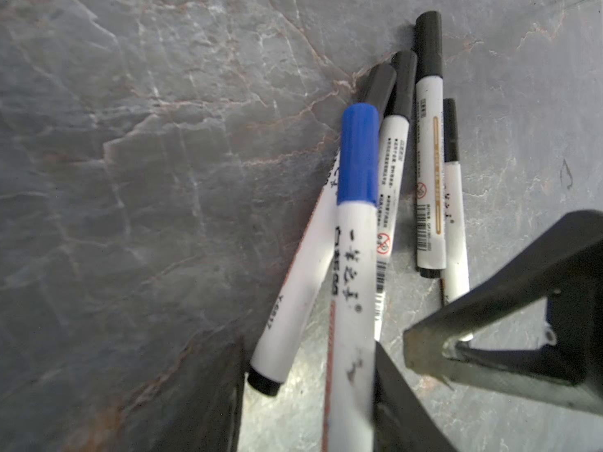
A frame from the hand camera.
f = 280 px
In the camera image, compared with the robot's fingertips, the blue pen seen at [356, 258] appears higher.
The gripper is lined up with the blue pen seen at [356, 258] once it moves 1.8 centimeters to the right and 3.7 centimeters up.
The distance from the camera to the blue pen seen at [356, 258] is 8.2 centimeters.
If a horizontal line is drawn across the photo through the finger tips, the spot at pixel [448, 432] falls below it.
